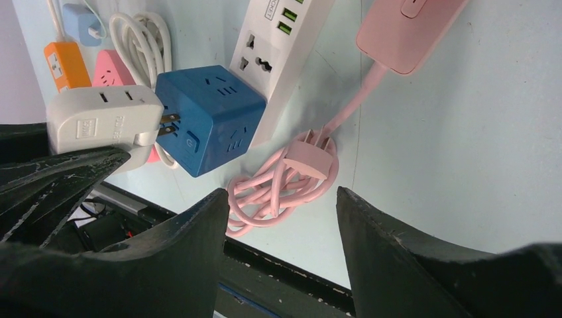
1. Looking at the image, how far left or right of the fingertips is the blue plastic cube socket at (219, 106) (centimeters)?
4 cm left
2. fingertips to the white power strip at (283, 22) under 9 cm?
no
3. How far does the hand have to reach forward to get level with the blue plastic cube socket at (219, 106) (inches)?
around 3 in
